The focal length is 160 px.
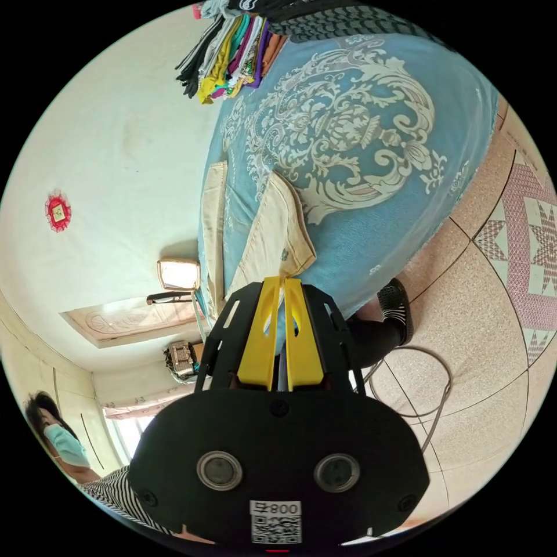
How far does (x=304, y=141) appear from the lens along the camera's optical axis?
0.19 m

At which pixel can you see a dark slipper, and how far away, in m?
(397, 310), 0.531 m

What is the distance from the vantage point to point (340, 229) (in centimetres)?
18.2

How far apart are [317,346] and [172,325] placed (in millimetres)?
2578

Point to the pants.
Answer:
(278, 238)

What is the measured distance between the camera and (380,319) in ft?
2.05

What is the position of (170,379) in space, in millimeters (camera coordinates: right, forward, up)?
(-2003, 2371, -1781)

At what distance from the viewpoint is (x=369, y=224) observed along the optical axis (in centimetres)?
16.1

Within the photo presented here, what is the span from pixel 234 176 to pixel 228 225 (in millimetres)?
168

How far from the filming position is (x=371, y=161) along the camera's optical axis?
0.12 metres

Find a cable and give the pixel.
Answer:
[449, 382]

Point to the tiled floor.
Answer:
(493, 325)

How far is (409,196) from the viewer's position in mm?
124

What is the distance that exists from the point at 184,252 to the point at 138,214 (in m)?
0.48

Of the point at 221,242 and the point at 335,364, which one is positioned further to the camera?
the point at 221,242

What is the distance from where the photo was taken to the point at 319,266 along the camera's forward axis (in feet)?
0.73

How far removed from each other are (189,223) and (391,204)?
117.5 cm

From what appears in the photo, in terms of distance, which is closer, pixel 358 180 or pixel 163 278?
pixel 358 180

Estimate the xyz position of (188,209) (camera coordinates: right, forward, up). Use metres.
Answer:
(-0.583, 0.911, 0.482)

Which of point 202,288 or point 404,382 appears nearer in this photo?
point 404,382

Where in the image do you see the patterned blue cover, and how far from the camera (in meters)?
[359,145], 0.127 meters

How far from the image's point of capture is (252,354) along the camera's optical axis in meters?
0.07
